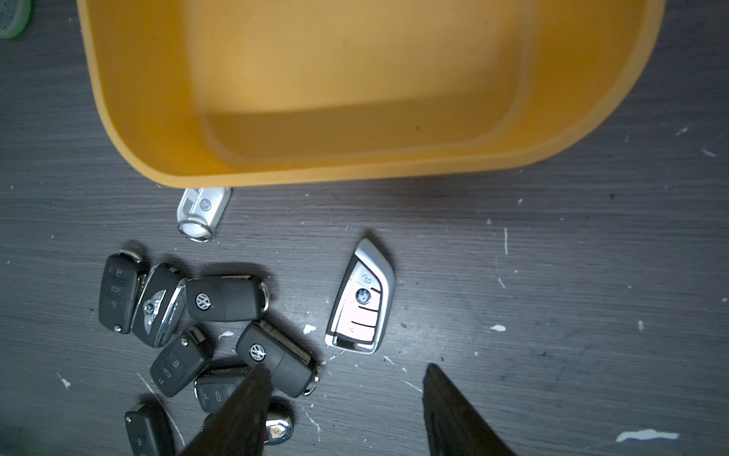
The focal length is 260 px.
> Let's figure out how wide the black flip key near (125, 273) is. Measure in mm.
About 33 mm.
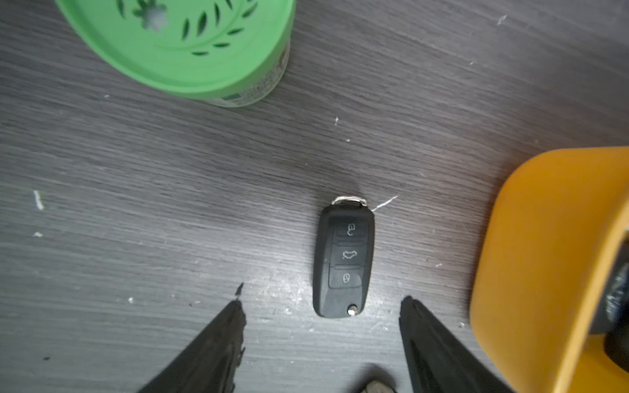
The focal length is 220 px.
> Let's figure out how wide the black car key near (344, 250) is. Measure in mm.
About 33 mm.
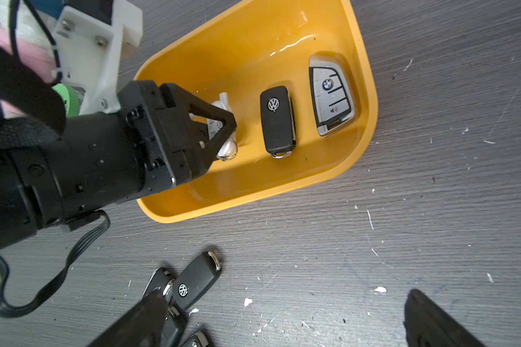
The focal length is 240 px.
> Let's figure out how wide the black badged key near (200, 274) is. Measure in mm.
About 35 mm.
